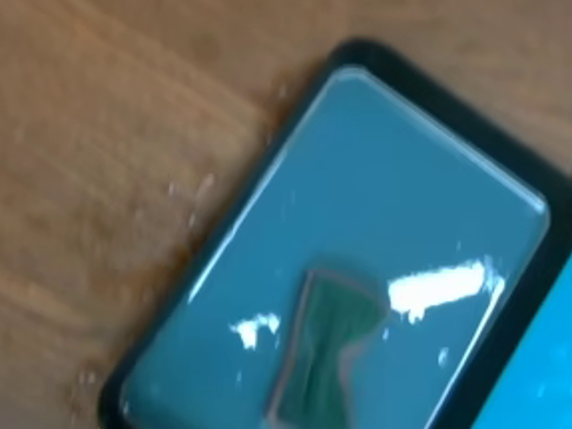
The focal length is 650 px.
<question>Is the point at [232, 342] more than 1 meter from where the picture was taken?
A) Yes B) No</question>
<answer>B</answer>
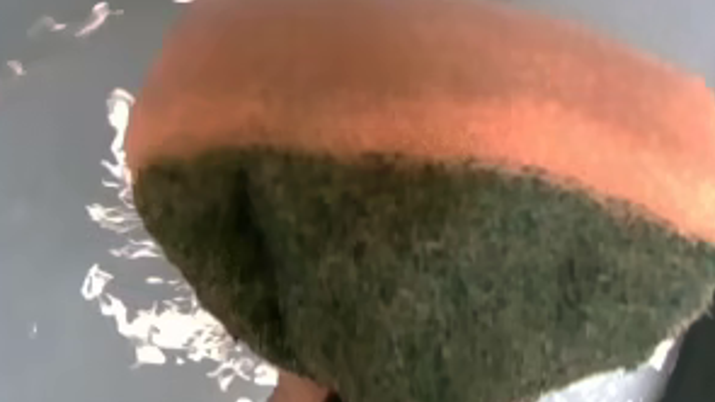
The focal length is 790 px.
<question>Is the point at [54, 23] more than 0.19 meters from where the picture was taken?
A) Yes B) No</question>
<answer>B</answer>
